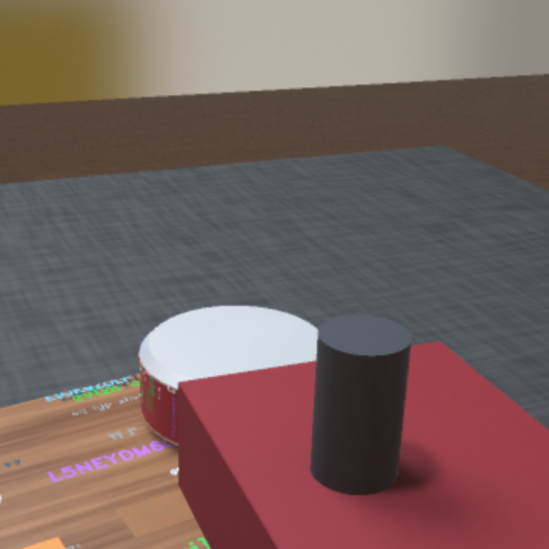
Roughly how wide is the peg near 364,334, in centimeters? about 2.8 cm
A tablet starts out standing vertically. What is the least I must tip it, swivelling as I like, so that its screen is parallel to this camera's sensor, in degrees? about 22 deg
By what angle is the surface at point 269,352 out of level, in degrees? about 0 deg
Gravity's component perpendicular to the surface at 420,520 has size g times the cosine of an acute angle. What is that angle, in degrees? about 0 deg
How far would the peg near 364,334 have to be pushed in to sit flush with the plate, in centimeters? about 4.8 cm
